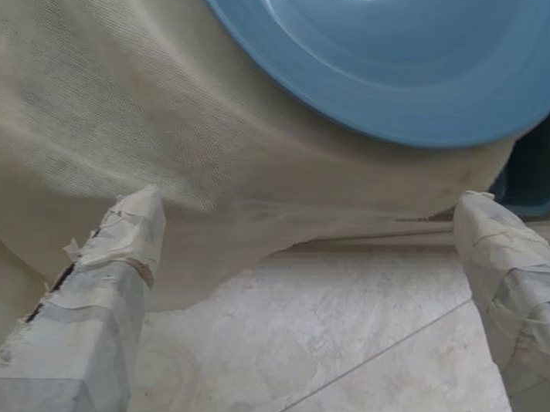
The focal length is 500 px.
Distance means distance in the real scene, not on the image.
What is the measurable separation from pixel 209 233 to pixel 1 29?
0.119 m

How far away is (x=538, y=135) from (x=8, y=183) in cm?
26.5

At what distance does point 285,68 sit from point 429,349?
693 mm

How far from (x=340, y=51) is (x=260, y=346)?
544 millimetres

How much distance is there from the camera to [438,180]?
0.215 meters

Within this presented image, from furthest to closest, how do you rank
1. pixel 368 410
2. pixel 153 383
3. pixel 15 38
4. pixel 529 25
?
1. pixel 368 410
2. pixel 153 383
3. pixel 529 25
4. pixel 15 38

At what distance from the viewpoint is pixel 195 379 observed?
0.643m

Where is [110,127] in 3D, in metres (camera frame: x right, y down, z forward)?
(-0.060, -0.028, 0.182)

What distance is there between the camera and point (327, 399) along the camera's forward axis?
70.4 cm

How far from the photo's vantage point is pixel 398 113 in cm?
18.7

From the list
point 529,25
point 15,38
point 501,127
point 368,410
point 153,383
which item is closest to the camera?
point 15,38

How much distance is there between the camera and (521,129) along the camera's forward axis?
19.5 centimetres

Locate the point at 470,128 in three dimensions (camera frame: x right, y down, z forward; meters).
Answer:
(0.073, -0.029, 0.192)

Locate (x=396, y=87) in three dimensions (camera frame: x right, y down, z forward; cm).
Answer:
(4.6, -4.5, 19.5)

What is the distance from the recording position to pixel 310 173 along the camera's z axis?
0.652ft

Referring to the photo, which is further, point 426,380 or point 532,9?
point 426,380

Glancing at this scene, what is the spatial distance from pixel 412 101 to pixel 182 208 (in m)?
0.100

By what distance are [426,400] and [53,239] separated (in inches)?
27.03

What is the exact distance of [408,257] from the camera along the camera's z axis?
75.9 cm

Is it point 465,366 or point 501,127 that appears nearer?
point 501,127

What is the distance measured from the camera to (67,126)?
7.03 inches

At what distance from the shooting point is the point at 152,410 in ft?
2.043
